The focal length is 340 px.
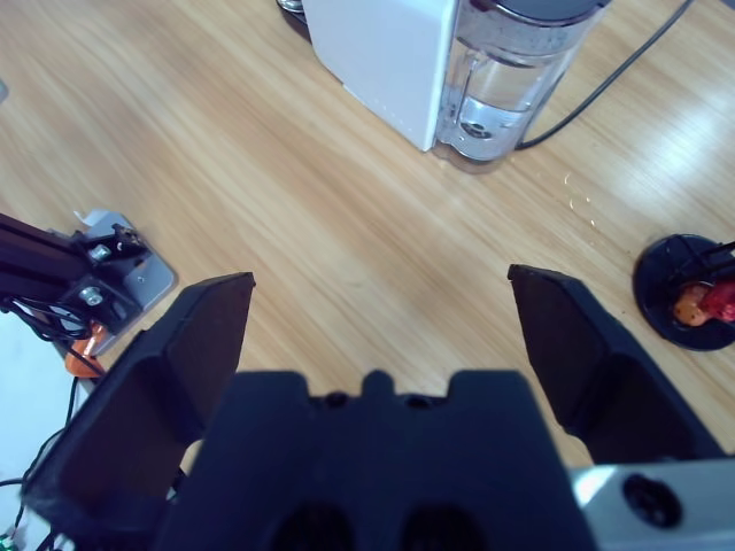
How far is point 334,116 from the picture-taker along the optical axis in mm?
375

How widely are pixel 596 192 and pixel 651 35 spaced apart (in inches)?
8.82

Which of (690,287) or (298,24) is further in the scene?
(298,24)

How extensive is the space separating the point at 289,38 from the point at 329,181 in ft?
0.642

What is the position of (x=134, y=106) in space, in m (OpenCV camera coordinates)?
(-0.279, -0.214, 0.388)

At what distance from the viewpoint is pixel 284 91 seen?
384mm

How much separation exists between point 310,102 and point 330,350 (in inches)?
10.82

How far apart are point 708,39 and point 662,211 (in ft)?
0.813

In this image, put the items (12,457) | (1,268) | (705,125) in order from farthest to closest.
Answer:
(705,125) → (12,457) → (1,268)

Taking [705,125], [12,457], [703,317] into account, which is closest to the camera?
[703,317]

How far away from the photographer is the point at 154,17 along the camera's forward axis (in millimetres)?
416

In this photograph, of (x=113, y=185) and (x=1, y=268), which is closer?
(x=1, y=268)

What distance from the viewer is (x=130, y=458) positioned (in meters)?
0.065

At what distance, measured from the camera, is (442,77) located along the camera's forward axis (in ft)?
0.869

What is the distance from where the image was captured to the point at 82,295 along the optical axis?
0.979ft

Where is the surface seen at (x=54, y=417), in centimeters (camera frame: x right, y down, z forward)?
(-31.2, 12.2, 32.2)

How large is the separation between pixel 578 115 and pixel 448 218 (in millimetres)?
185

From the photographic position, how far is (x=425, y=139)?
340 millimetres

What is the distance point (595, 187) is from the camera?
0.345 m

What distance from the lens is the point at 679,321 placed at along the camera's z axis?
0.297 m

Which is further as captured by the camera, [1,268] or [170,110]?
[170,110]

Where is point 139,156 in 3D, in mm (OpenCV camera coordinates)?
(-262, -149, 374)

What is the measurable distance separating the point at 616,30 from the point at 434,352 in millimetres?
430
